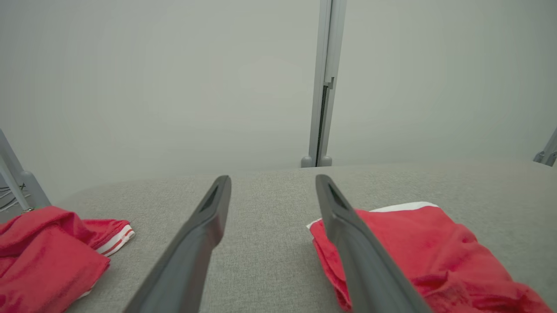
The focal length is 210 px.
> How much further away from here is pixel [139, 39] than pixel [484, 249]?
34.2 cm.
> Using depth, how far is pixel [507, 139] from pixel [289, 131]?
Roughly 88.0 cm.
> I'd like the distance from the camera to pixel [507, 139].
It's roughly 80.9 cm from the lens.
